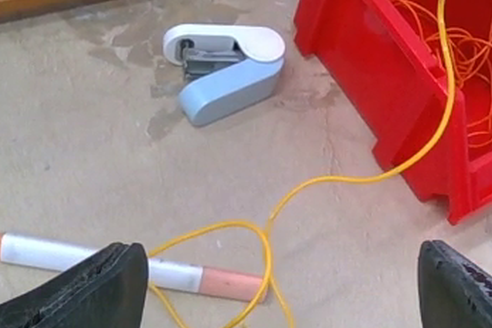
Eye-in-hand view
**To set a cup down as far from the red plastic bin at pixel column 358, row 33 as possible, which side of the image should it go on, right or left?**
left

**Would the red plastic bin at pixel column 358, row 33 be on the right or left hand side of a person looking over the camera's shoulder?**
right

